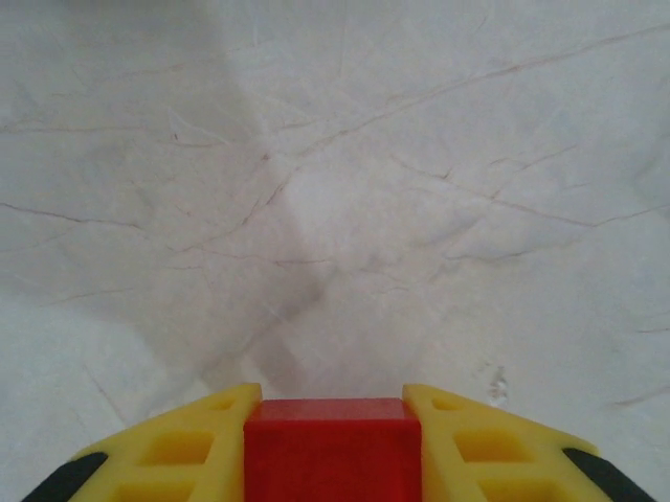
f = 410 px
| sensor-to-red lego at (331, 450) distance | 7 cm |
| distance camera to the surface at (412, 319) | 11 cm |
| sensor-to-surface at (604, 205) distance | 12 cm |
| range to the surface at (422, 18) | 12 cm |
